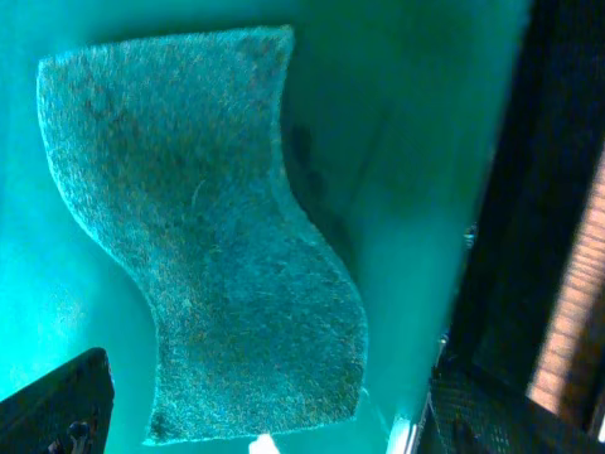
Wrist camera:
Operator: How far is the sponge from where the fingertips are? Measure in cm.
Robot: 7.4 centimetres.
